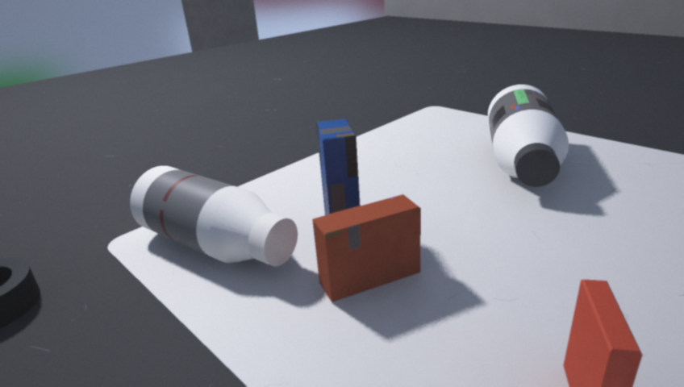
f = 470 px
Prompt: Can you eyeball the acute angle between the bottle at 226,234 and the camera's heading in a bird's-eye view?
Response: ~53 deg

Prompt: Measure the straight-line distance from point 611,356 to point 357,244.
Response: ~131 mm

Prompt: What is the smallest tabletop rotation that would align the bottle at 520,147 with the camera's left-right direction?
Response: ~78 deg

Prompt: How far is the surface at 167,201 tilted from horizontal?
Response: ~48 deg

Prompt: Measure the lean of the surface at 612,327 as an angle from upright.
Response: ~90 deg

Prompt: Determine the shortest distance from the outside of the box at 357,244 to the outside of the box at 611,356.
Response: ~93 mm

